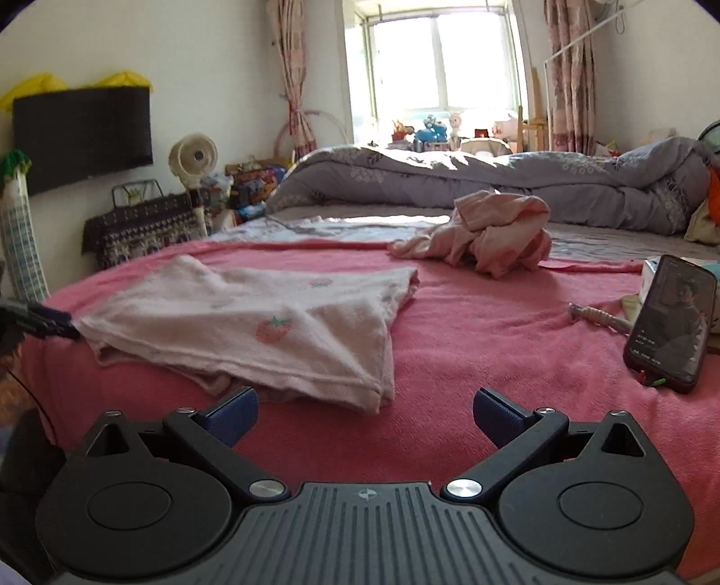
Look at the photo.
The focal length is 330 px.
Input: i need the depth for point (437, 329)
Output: 301 millimeters
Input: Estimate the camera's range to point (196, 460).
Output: 65 millimeters
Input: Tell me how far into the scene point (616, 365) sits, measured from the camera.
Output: 214 millimeters
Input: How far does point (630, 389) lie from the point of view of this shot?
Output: 183 millimeters
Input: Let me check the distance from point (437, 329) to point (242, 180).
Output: 2256 millimeters
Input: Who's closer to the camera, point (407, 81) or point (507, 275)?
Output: point (507, 275)
